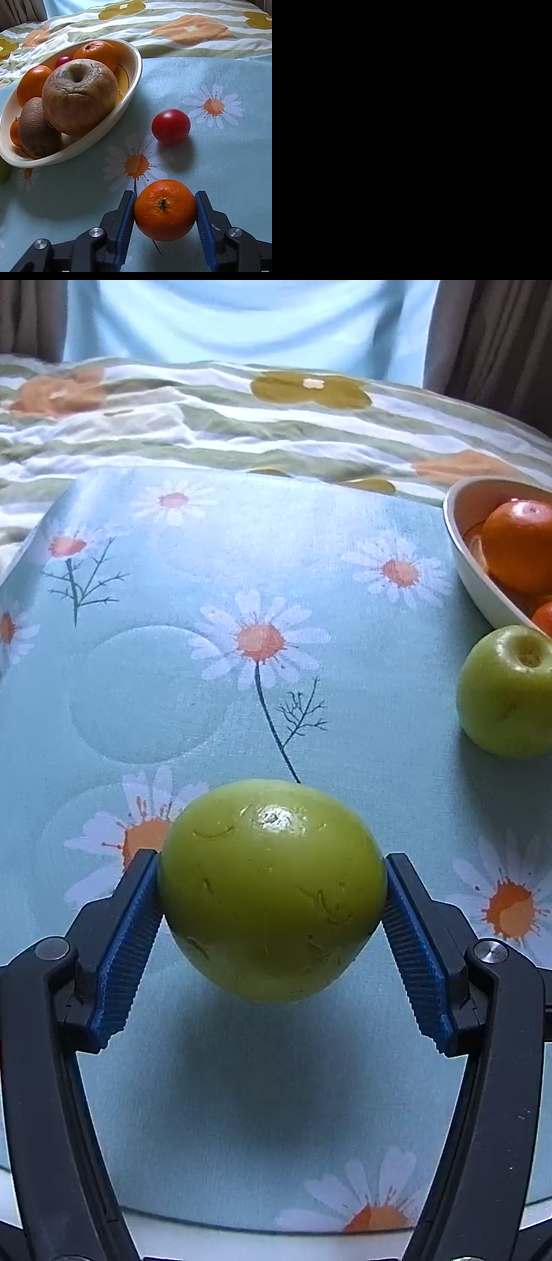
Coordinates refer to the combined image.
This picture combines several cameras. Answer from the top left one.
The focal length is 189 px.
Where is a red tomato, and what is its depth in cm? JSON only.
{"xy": [171, 126], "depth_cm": 15.2}
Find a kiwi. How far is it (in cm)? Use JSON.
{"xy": [38, 128], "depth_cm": 14.3}
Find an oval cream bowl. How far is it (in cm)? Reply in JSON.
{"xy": [133, 84], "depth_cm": 16.4}
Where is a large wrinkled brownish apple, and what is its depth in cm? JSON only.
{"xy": [80, 99], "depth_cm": 12.8}
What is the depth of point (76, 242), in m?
0.065
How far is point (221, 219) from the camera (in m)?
0.084
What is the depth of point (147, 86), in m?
0.212
